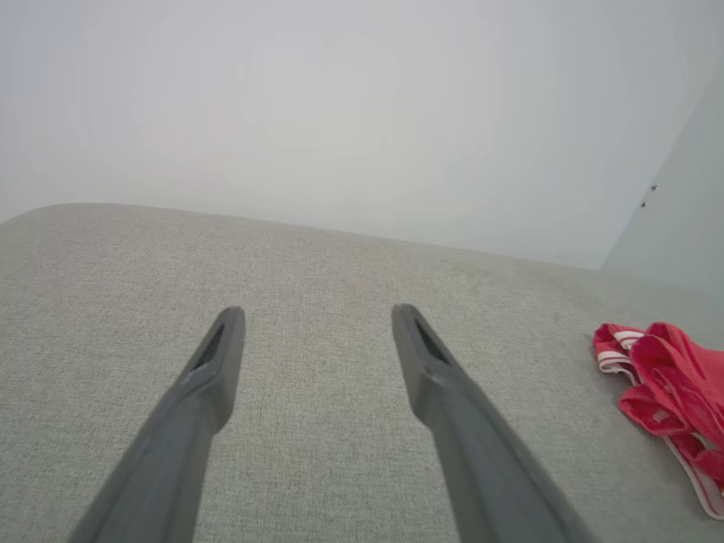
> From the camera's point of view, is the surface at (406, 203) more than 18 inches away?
yes
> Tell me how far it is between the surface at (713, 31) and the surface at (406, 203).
A straight line from the surface at (713, 31) to the surface at (406, 203) would be 22 inches long.
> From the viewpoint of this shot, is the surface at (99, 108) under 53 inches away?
yes
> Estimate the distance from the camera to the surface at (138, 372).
The depth of the surface at (138, 372) is 9 inches.
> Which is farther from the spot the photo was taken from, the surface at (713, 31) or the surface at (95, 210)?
Of the surface at (713, 31) and the surface at (95, 210), the one sitting further away is the surface at (713, 31).
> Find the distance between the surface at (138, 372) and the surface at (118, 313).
The surface at (138, 372) and the surface at (118, 313) are 3 inches apart.
